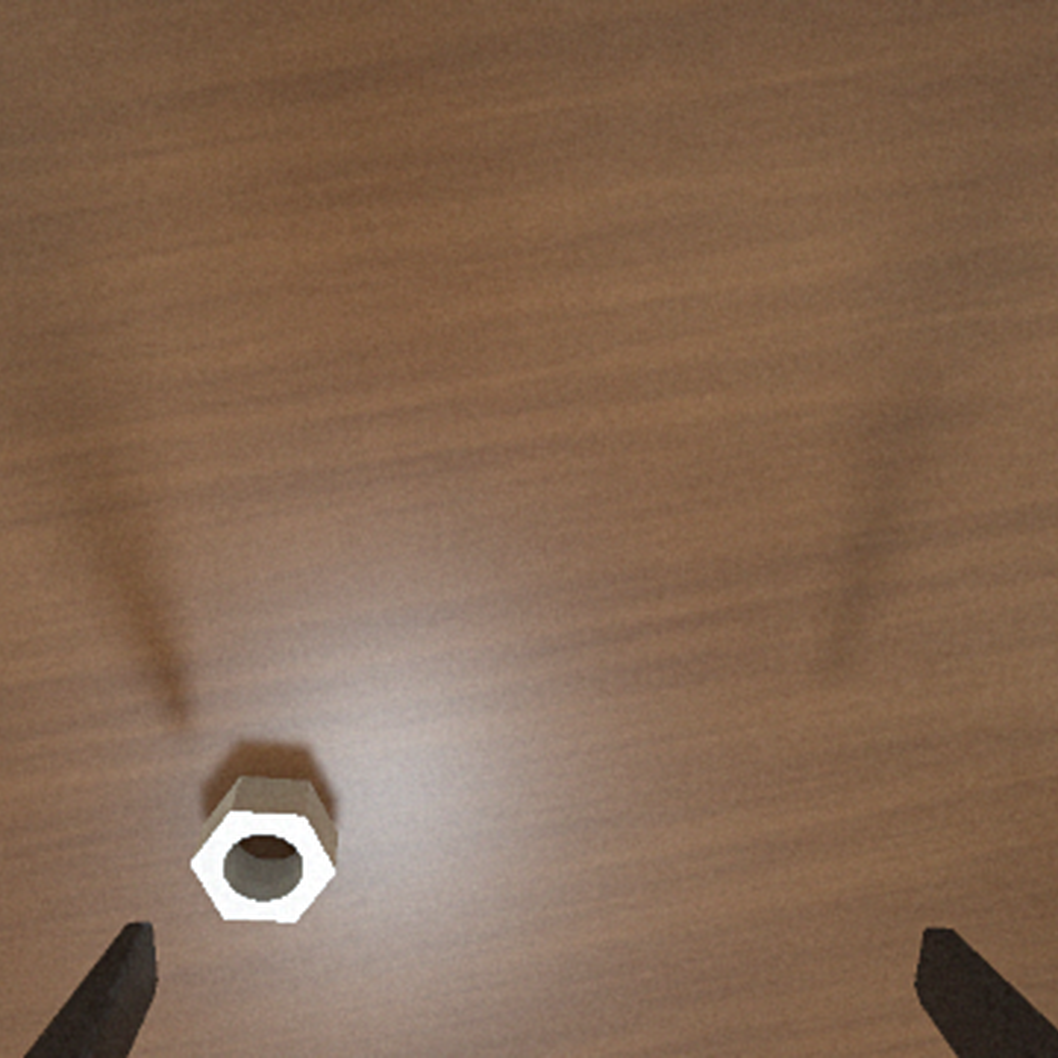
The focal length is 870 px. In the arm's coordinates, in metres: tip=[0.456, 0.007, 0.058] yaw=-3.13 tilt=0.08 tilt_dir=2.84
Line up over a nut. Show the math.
Nut: pixel (260, 877)
Spot straight below the gripper: (502, 803)
Error right in the image ≈ -0.033 m
Error up in the image ≈ -0.009 m
Image right, in the arm's axes = (cos(yaw), sin(yaw)) = (cos(-3.13), sin(-3.13)) = (-1.000, -0.012)
Image up, in the arm's axes = (-sin(yaw), cos(yaw)) = (0.012, -1.000)
Move = error right × image right + error up × image up = -0.033 × (-1.000, -0.012) + (-0.009) × (0.012, -1.000) = (0.033, 0.009) m
New position = tip + move = (0.456, 0.007) + (0.033, 0.009) = (0.489, 0.016) m
Length of the move = √(0.033² + 0.009²) = 0.034 m
Lined up before the move (within 0.02 m)? 0.034 ≥ 0.02, so no
